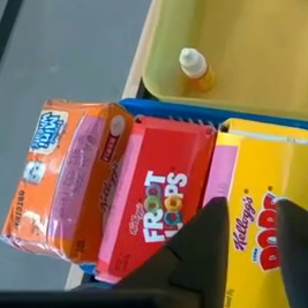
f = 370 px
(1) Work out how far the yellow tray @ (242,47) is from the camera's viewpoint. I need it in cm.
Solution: About 29.5 cm.
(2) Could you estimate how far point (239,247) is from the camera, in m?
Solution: I'd say 0.140 m.
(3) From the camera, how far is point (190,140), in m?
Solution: It's about 0.155 m away.
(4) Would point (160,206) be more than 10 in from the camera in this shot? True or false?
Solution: False
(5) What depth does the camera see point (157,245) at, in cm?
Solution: That's 15.2 cm.
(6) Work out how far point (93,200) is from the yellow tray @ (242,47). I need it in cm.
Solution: Around 18.8 cm.
